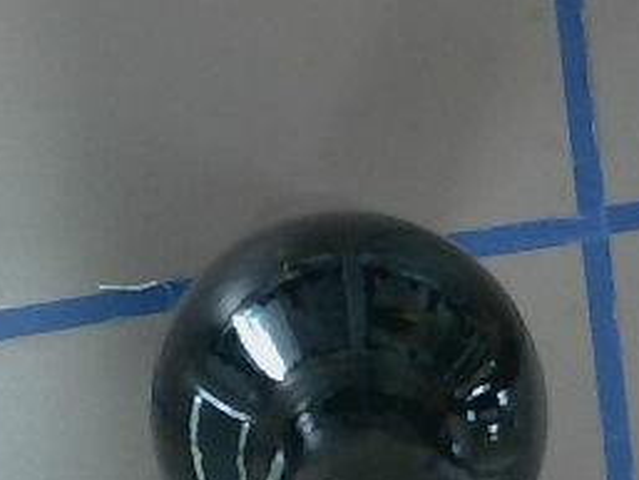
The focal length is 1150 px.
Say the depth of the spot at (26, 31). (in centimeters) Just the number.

35.9

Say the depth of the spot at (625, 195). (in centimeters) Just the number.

38.8

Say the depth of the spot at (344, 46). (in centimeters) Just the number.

37.0

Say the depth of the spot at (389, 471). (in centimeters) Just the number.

13.9

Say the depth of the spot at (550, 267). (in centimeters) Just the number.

39.0

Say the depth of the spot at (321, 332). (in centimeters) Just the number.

19.7

